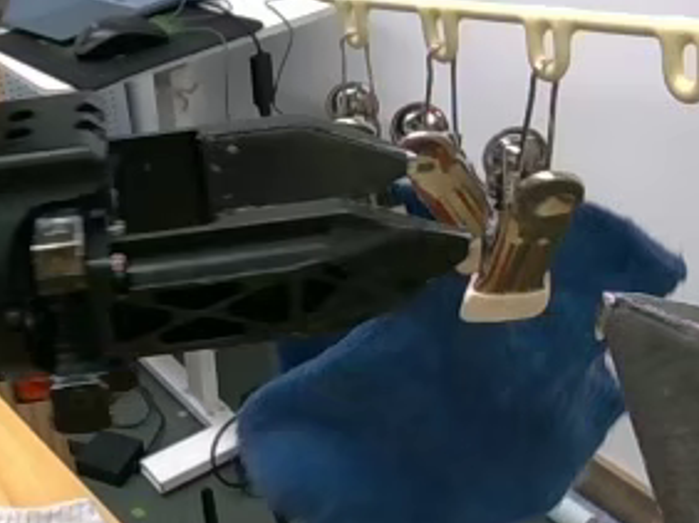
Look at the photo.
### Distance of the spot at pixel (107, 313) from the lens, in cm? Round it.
It's about 18 cm away.

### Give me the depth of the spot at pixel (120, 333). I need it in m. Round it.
Looks like 0.19 m.

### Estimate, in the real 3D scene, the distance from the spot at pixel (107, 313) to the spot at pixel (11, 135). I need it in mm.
About 44 mm, straight-line.

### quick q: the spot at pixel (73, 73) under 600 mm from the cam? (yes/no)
No

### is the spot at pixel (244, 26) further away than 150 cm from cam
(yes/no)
No

